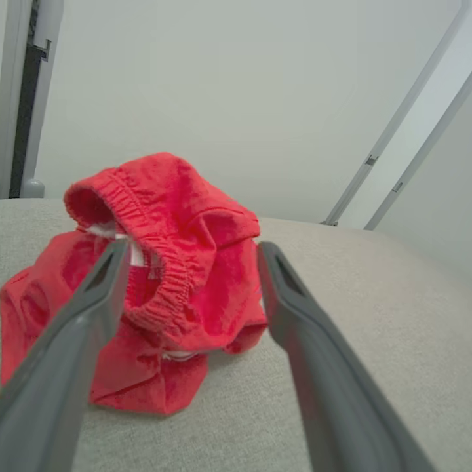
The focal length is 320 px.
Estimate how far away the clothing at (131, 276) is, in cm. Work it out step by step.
Real span ≈ 14.8 cm
Edges: (130, 161), (134, 411)
Span in the image = sqrt((134 - 130)^2 + (411 - 161)^2) = 250 px
Distance from the camera = focal length * real span / span in the image = 320 * 14.8 / 250 = 18.9 cm
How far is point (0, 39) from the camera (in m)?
0.482
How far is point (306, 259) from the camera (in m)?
0.462
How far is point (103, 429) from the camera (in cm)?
18.8
